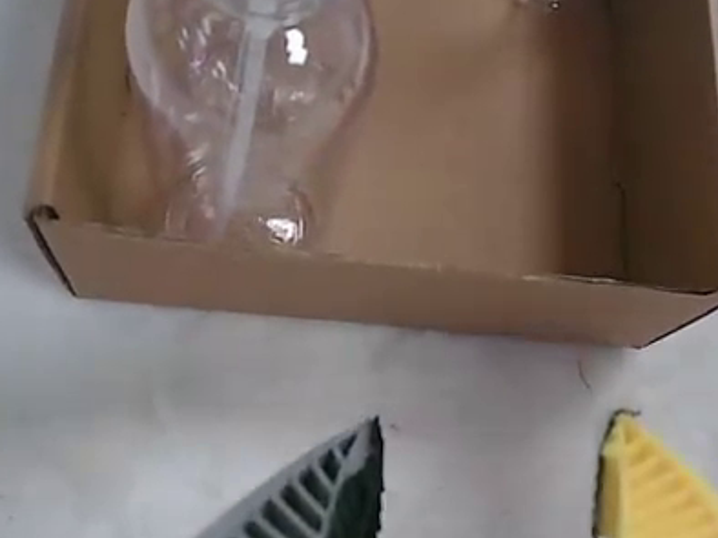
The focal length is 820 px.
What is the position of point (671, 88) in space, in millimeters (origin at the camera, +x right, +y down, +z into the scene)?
(104, -60, 270)

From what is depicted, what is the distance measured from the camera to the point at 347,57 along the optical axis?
0.557 feet

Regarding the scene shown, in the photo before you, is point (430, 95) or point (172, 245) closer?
point (172, 245)

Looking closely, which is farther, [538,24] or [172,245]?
[538,24]

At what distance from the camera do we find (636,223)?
283mm

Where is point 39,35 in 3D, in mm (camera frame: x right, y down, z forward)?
(-102, -75, 283)

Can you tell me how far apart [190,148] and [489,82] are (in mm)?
157

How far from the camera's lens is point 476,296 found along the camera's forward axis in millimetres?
224

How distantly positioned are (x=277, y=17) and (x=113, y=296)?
0.120 metres

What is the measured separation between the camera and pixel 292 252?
0.201 m

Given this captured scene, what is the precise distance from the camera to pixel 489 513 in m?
0.239

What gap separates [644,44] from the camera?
0.299 meters

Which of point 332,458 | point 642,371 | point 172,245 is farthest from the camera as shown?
point 642,371

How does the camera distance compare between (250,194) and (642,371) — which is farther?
(642,371)

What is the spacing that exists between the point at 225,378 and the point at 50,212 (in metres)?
0.071

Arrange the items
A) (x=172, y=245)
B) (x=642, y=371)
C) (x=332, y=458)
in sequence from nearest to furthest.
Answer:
1. (x=332, y=458)
2. (x=172, y=245)
3. (x=642, y=371)

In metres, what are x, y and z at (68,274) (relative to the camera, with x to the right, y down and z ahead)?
(-0.076, 0.002, 0.227)

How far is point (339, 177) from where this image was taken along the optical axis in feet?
0.929

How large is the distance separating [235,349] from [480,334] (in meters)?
0.077

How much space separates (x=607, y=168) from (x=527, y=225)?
43 millimetres

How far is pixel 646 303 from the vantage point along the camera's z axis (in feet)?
0.723

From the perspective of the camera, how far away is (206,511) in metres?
0.228
